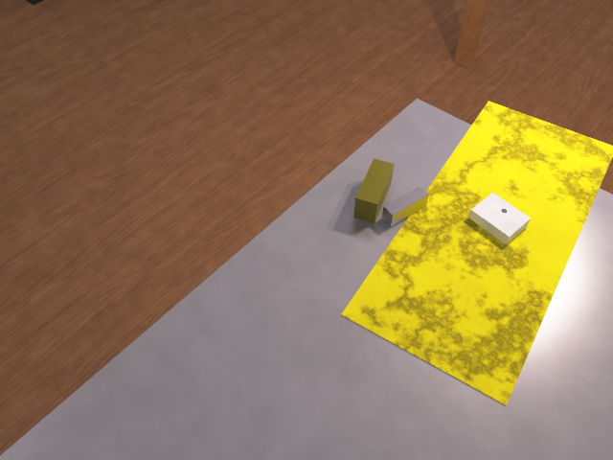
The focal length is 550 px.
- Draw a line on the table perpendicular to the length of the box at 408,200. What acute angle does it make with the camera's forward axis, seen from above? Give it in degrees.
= 36
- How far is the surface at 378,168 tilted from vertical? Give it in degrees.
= 90
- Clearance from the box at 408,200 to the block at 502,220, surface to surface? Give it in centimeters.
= 7.9
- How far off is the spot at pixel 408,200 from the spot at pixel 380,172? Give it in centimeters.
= 7.5
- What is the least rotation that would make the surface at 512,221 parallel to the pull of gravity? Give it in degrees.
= 90
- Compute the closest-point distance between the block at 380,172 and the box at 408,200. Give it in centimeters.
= 0.9
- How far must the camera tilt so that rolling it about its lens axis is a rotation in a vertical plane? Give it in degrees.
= 51
